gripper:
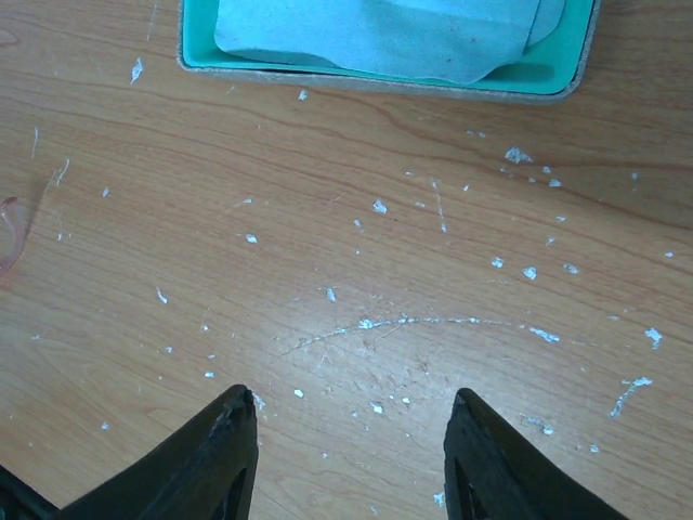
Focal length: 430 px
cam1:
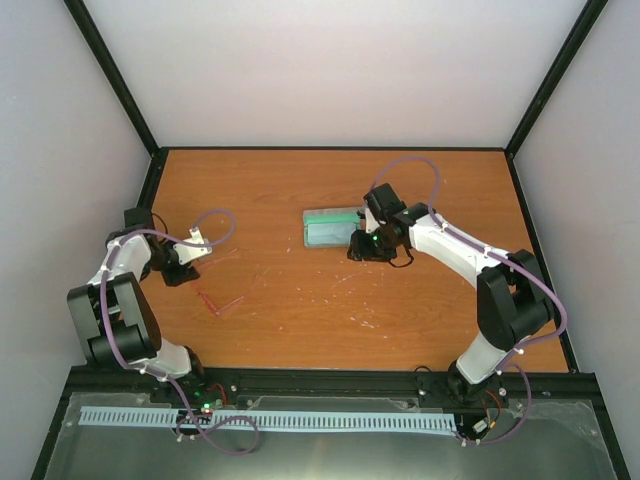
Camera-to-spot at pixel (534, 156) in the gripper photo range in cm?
Its depth is about 15.2 cm.
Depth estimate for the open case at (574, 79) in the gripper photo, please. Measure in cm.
About 12.9 cm from the camera.
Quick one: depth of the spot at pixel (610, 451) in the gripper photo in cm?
15.8 cm or so.
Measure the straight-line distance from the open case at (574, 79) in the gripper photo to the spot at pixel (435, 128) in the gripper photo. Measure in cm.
It comes to 5.0 cm.
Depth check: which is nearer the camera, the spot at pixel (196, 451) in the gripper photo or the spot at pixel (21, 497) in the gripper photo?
I'd say the spot at pixel (196, 451) in the gripper photo.
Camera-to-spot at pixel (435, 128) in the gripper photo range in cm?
Around 16.4 cm.
